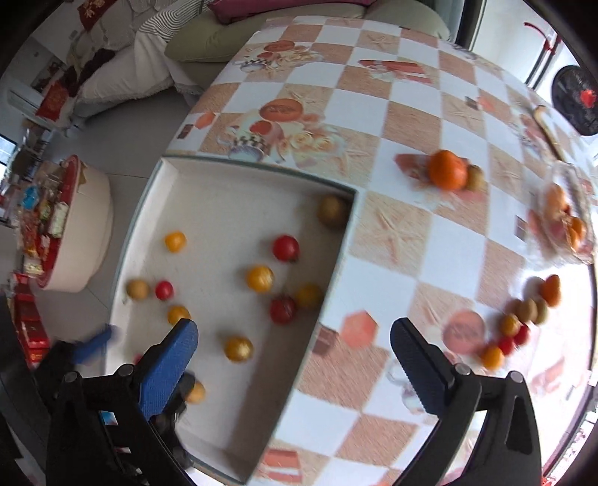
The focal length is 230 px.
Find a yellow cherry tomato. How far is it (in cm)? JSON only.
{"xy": [260, 277], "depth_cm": 17.7}
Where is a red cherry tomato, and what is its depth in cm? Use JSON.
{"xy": [285, 247], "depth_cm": 17.9}
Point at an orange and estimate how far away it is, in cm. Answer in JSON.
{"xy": [447, 171], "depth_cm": 15.5}
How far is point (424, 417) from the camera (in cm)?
14.9
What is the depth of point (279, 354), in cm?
18.1
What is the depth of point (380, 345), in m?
0.17
